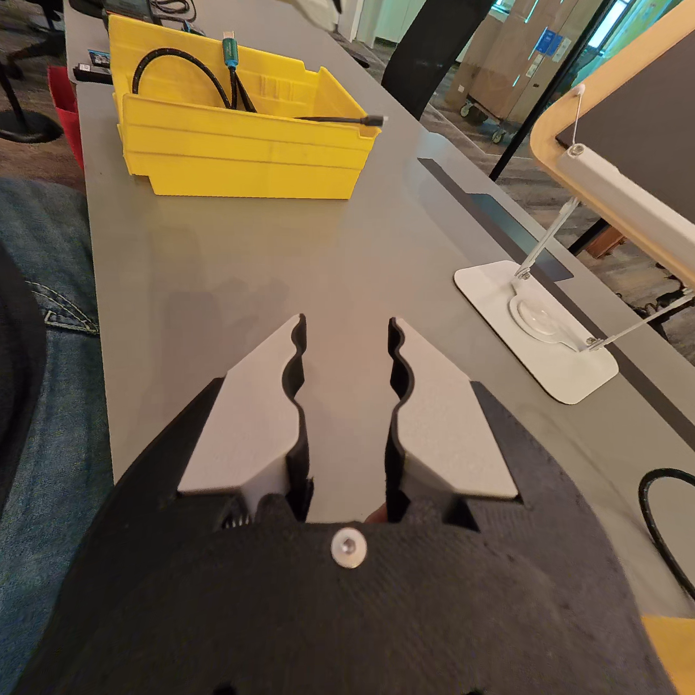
Query: Verify: point (121, 316) has smaller depth from the camera than point (483, 325). Answer yes or no.
Result: Yes
Query: Verify: point (441, 458) has smaller depth from the camera than point (391, 346). Answer yes or no.
Result: Yes
Query: Verify: point (625, 130) has smaller depth from the camera than point (584, 686). Answer yes or no.
Result: No
Query: is point (248, 476) closer than 30 mm to the camera
Answer yes or no.
Result: No
